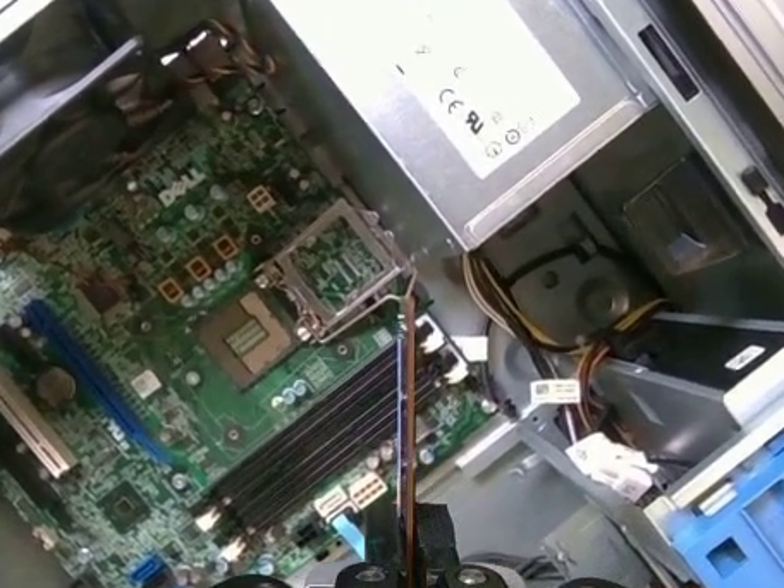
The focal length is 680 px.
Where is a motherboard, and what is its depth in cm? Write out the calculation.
Position in the image: (165, 370)
Endpoints: (17, 509), (378, 225)
Apparent size = √((378 - 17)² + (509 - 225)²) = 459 px
Real size ≈ 24.8 cm
Distance from the camera = focal length × real size / apparent size = 680 × 24.8 / 459 = 36.7 cm
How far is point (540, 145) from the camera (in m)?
0.223
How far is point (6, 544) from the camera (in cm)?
35.0
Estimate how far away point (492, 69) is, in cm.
22.2
